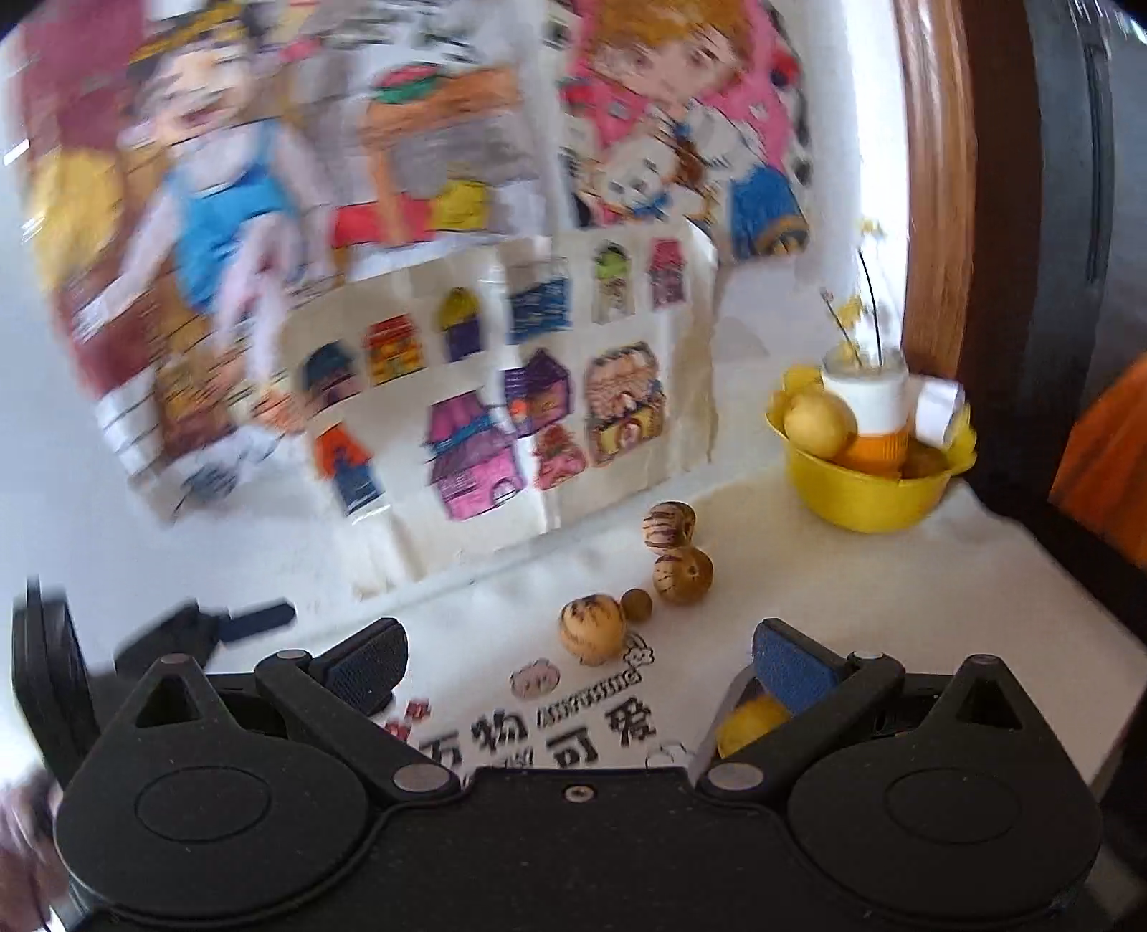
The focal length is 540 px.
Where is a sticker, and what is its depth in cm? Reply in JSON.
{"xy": [623, 389], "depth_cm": 45.4}
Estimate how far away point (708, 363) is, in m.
0.483
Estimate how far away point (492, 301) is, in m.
0.366
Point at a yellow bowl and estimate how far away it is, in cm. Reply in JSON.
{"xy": [850, 500], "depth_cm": 42.5}
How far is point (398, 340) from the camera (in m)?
0.351
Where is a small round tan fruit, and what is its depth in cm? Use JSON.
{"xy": [682, 574], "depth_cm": 42.4}
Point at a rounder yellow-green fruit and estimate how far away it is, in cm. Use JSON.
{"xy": [818, 422], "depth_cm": 40.2}
